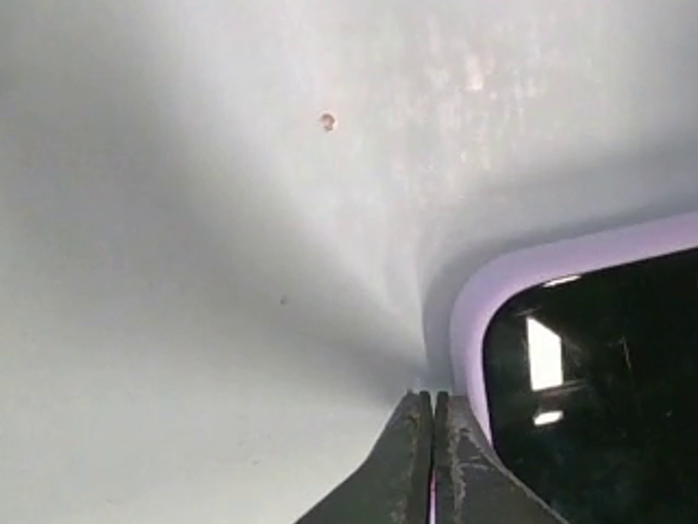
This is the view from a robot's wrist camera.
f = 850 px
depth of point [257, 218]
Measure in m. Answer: Around 0.137 meters.
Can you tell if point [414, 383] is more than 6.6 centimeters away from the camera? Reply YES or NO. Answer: YES
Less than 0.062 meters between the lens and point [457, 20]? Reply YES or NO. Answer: NO
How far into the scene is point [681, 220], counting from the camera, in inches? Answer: It's 5.8 inches away.
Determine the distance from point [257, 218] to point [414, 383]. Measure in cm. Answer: approx 4.1 centimeters
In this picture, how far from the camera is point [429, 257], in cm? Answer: Approximately 14.3 centimeters.
